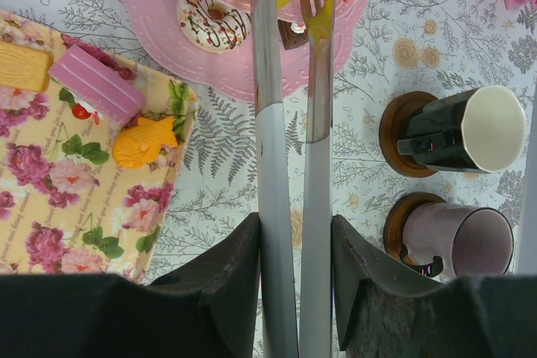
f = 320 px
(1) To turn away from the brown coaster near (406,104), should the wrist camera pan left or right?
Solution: left
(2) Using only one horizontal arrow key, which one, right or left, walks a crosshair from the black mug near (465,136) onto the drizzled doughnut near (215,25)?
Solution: left
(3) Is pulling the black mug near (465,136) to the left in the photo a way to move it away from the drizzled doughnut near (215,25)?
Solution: no
